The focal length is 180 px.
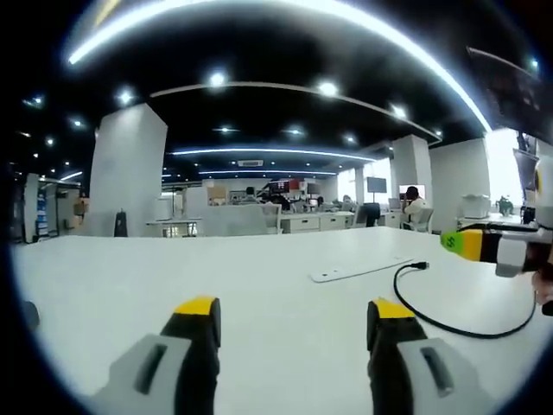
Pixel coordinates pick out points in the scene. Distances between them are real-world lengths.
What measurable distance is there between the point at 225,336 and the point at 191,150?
5408mm

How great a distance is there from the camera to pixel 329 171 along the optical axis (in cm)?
577.4

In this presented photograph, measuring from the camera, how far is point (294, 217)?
239.1cm

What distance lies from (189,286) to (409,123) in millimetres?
4450

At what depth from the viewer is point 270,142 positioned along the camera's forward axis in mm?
4940

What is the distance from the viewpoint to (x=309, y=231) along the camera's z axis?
2.423 meters

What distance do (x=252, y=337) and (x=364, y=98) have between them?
3722mm

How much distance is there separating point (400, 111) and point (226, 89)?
3.440 m

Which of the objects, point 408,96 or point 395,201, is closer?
point 408,96

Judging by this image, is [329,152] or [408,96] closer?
[408,96]

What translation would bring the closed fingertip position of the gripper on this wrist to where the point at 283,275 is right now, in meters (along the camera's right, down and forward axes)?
(-0.011, 0.089, 0.277)

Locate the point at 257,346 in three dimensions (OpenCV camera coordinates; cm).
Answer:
(-3.8, 15.2, 16.8)

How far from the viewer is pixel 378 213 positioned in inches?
93.00

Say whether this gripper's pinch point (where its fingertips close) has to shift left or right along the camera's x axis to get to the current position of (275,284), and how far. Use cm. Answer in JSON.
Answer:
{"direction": "left", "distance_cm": 2.7}

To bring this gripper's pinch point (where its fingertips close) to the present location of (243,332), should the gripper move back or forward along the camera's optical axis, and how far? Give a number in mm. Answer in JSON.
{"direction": "forward", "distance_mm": 69}

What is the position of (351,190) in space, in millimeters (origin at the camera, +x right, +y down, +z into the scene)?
(2121, -807, 6023)

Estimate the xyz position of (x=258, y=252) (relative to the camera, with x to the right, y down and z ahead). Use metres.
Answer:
(-0.106, 0.130, 0.614)

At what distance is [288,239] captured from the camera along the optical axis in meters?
0.834

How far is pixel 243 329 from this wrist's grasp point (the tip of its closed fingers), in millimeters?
139

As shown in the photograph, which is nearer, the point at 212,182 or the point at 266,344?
the point at 266,344

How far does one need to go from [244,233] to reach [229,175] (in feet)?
14.896

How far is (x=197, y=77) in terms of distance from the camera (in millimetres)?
1977

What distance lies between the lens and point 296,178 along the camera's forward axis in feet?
18.602

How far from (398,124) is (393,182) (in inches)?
91.01

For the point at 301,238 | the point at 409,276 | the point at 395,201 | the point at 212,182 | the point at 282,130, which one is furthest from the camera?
the point at 212,182

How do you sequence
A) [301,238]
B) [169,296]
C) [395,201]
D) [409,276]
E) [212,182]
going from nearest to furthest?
[169,296] → [409,276] → [301,238] → [395,201] → [212,182]

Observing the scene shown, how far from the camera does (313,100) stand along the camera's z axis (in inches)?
119.67
